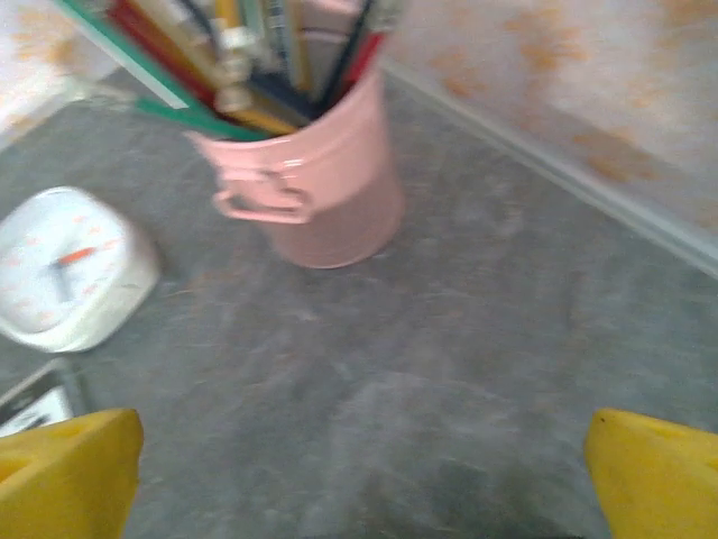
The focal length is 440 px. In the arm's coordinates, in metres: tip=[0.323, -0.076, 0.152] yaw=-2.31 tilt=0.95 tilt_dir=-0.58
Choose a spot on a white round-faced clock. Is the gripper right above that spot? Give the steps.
White round-faced clock: pixel (67, 271)
Spot straight below the gripper: (428, 466)
Error right in the image ≈ -0.210 m
Error up in the image ≈ 0.110 m
Image right, in the arm's axes = (cos(yaw), sin(yaw)) = (cos(-2.31), sin(-2.31)) = (-0.674, -0.739)
Image up, in the arm's axes = (-sin(yaw), cos(yaw)) = (0.739, -0.674)
Move = error right × image right + error up × image up = -0.210 × (-0.674, -0.739) + 0.110 × (0.739, -0.674) = (0.223, 0.081) m
Goal = tip + move = (0.323, -0.076) + (0.223, 0.081) = (0.546, 0.005) m
Distance to move = √(0.223² + 0.081²) = 0.237 m
Lined up (within 0.02 m)? 0.237 ≥ 0.02, so no
